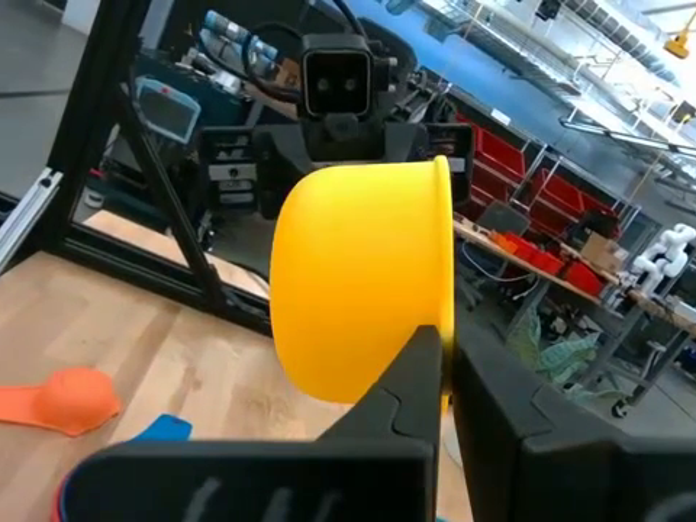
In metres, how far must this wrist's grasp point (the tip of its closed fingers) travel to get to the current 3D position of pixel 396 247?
0.024

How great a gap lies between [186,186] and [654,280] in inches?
128.73

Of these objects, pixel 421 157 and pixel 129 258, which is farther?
pixel 129 258

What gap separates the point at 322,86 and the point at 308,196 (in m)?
0.215

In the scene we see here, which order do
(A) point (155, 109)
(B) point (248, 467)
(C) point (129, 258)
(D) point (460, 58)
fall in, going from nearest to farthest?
(B) point (248, 467)
(C) point (129, 258)
(A) point (155, 109)
(D) point (460, 58)

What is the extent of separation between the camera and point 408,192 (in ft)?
0.380

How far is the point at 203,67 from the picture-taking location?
263.2 cm

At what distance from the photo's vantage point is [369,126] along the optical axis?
31.2cm

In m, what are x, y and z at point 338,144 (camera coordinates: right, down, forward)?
(-0.005, -0.077, 0.310)

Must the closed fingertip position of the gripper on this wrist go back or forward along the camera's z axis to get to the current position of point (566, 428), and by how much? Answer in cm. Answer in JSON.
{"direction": "back", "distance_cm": 5.0}

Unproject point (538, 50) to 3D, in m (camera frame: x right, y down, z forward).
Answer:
(1.971, -2.182, 4.661)

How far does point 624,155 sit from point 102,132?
5.595 m

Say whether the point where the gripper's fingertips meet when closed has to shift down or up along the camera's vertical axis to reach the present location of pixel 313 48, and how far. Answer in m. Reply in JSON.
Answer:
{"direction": "up", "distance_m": 0.153}

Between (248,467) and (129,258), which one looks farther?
(129,258)

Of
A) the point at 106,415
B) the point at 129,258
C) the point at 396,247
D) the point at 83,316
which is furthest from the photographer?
the point at 129,258

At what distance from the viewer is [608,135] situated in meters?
4.921

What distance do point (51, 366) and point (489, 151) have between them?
15.160ft

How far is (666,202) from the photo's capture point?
192.95 inches

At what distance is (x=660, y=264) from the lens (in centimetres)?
319.8

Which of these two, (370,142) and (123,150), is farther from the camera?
(123,150)

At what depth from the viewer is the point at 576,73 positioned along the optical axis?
4647 millimetres

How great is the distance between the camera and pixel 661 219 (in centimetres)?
491.6

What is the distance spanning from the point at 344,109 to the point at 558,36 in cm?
515.8

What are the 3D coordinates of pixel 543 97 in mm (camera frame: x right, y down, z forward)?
(2139, -1790, 4945)

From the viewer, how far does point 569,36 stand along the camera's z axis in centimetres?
449.3

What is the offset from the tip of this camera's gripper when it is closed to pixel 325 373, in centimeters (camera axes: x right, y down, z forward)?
(-2.6, 0.9, 1.0)

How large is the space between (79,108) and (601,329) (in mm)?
3902
